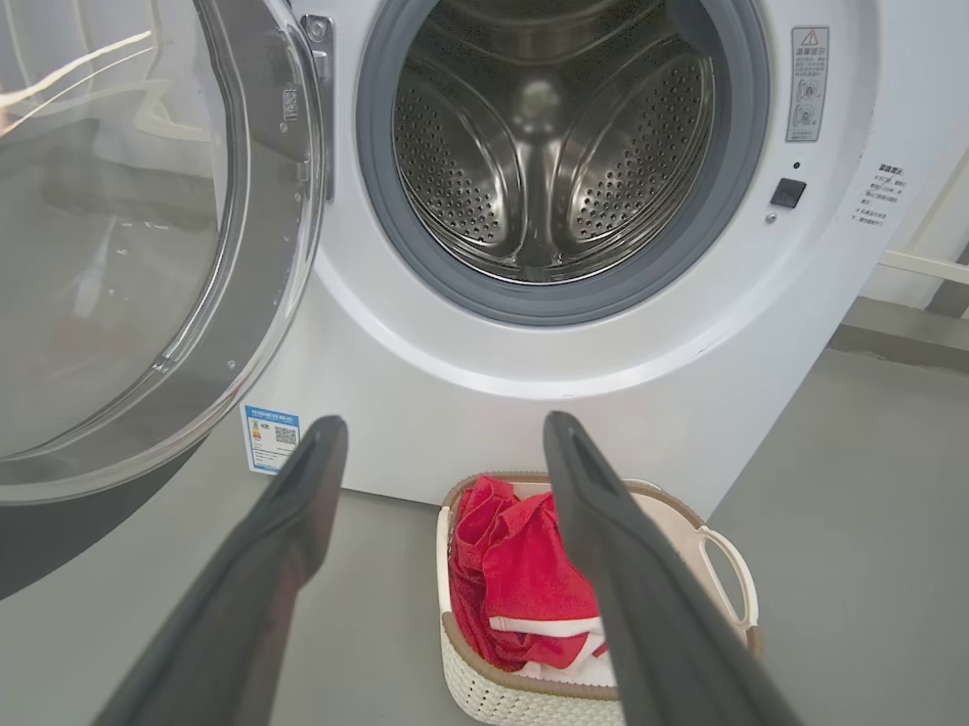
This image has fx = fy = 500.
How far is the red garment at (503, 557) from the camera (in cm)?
49.5
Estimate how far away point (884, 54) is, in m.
0.359
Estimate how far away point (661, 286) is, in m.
0.501
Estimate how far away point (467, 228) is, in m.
0.875
